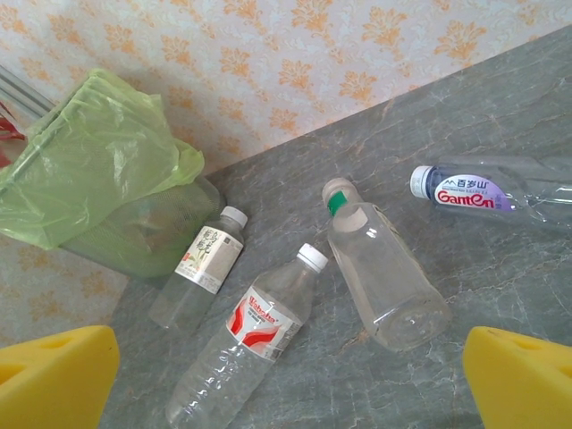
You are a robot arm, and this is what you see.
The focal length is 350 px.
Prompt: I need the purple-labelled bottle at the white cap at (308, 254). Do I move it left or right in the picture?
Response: Left.

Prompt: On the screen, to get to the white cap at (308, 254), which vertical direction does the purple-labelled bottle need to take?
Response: Down.

